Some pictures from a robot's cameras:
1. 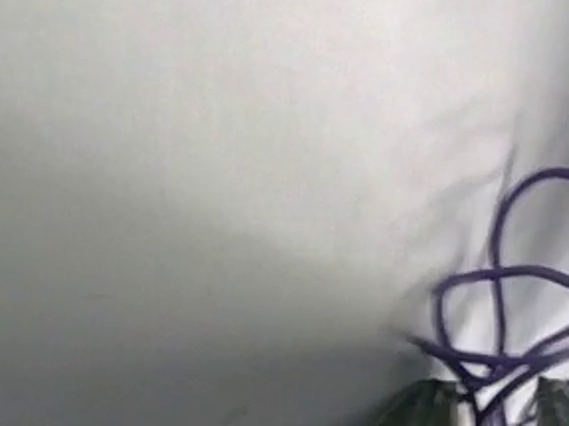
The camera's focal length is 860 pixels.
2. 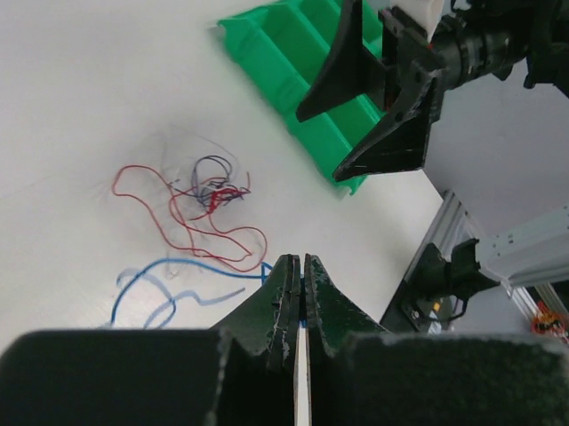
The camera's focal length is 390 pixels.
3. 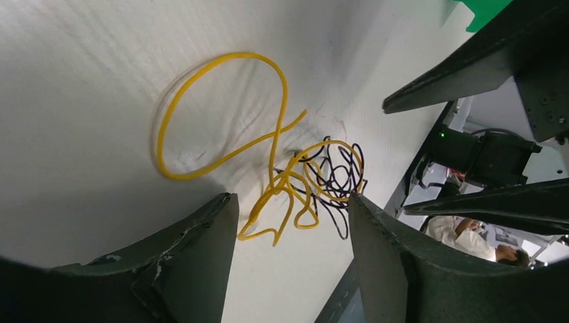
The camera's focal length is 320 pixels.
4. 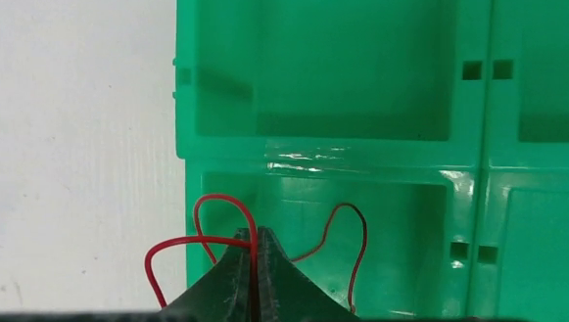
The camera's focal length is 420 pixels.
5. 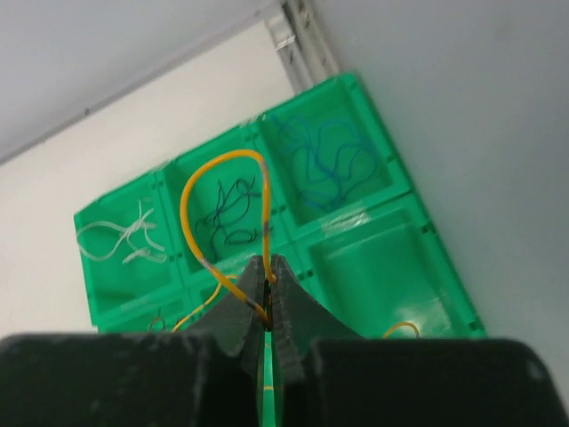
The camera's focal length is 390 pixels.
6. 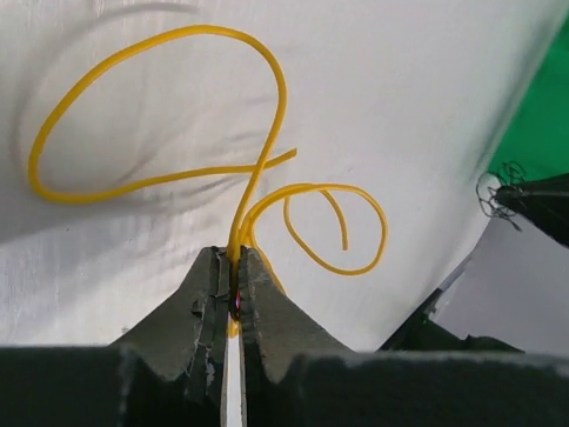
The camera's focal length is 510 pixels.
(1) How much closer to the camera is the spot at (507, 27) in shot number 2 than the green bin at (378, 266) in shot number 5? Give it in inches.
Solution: 4.5 in.
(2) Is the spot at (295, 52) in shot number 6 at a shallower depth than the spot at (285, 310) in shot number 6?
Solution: No.
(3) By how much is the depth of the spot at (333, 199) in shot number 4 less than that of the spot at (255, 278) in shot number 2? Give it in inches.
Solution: 10.5 in.
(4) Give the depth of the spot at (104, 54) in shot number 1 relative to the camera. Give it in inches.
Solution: About 2.8 in.
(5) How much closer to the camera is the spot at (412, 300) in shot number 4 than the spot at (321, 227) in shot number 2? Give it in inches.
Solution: 14.8 in.
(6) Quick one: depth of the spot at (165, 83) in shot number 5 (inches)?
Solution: About 22.4 in.
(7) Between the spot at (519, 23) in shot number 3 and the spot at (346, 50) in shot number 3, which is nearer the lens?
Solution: The spot at (519, 23) in shot number 3.
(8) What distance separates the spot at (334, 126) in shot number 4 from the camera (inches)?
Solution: About 9.7 in.
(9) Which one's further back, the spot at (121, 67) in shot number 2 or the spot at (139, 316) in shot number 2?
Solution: The spot at (121, 67) in shot number 2.
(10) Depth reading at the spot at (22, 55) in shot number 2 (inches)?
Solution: About 17.4 in.
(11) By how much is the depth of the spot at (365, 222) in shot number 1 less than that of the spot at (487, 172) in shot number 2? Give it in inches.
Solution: 29.5 in.
